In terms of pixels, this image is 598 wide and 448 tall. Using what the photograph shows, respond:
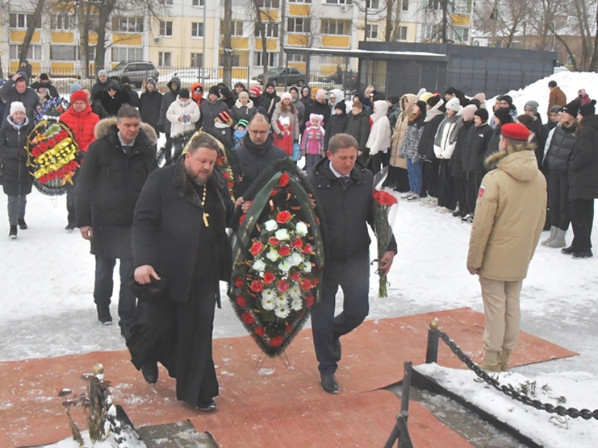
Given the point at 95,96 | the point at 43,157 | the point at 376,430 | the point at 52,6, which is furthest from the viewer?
the point at 52,6

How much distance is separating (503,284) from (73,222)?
22.3ft

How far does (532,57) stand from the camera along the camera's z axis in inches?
1253

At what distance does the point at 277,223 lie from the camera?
5.85m

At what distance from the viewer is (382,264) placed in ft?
20.2

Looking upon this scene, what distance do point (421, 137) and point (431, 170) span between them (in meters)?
0.67

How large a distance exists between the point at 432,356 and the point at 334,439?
1.49m

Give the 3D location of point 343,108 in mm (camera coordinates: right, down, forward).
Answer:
(900, -2361, 16272)

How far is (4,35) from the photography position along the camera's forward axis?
201 feet

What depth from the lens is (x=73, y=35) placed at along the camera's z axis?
61.5m

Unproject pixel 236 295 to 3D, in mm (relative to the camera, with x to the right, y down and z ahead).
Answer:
(-472, 534, 5966)

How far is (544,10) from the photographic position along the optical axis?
59.7 m

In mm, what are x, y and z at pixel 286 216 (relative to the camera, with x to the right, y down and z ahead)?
(-90, -57, 5840)

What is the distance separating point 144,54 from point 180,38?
3191 millimetres

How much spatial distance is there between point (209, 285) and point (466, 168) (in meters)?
8.05

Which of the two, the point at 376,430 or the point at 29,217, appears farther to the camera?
the point at 29,217

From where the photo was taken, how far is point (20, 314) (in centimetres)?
774

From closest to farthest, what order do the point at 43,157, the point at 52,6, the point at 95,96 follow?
the point at 43,157, the point at 95,96, the point at 52,6

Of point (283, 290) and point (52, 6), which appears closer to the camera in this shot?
point (283, 290)

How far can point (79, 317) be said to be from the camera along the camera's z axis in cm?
773

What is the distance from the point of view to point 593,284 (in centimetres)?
972

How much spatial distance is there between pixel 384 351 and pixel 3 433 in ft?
10.9

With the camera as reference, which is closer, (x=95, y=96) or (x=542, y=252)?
(x=542, y=252)
